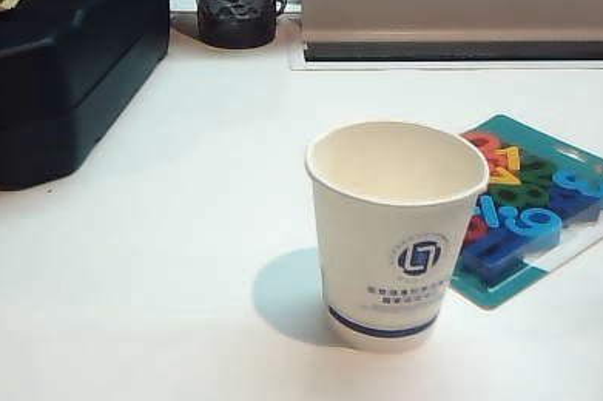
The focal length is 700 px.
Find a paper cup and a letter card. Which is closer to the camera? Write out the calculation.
Paper cup: pixel (395, 232), depth ≈ 27.0 cm
Letter card: pixel (545, 208), depth ≈ 39.6 cm
Depths: 27.0 < 39.6
Answer: paper cup
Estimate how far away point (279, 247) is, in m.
0.380
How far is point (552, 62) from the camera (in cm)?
61.3
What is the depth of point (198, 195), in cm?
42.5
